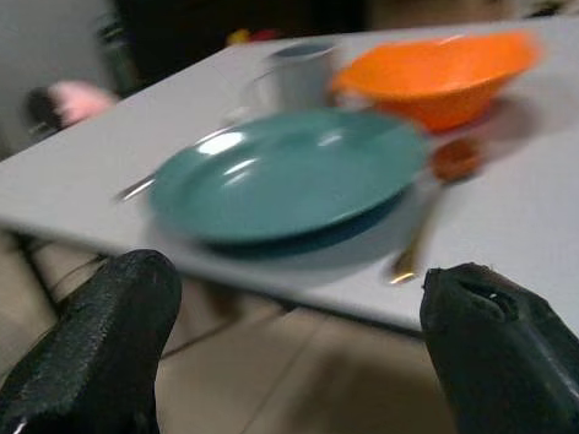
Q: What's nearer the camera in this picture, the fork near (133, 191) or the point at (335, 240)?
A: Looks like the point at (335, 240).
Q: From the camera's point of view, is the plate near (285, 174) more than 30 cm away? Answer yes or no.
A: yes
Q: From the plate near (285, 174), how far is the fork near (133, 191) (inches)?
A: Around 6.9 in.
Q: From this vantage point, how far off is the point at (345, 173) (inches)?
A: Depth: 17.2 in.
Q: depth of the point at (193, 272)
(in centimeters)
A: The depth is 37.9 cm.
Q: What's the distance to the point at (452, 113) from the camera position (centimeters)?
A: 47.5 cm.
